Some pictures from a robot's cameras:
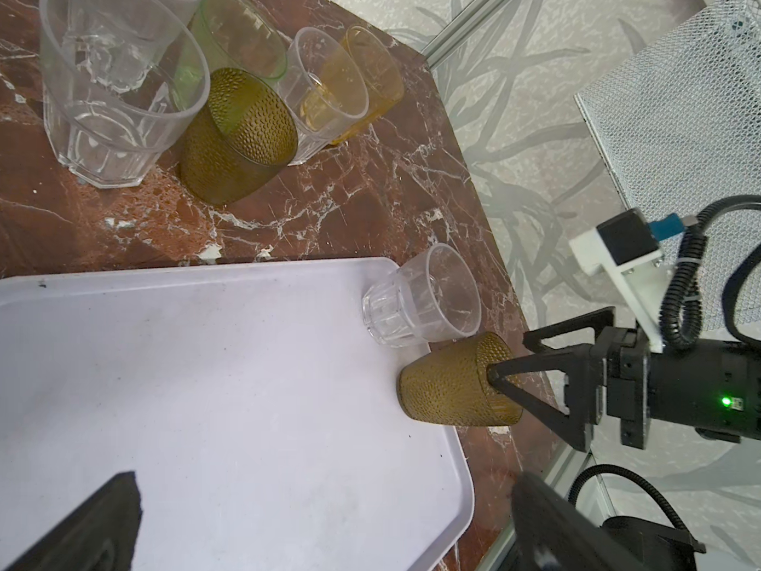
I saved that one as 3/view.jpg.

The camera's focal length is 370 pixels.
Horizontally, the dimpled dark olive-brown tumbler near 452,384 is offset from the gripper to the right.
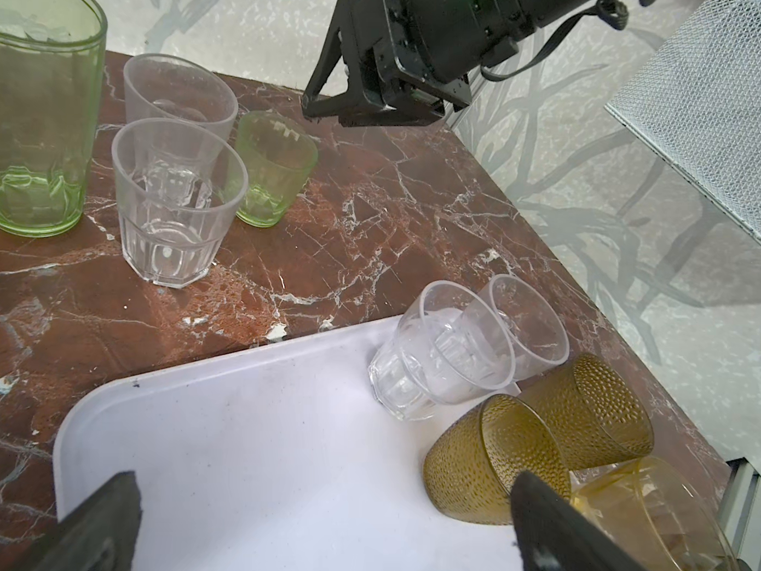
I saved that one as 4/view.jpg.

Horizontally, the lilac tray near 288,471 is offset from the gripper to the left.
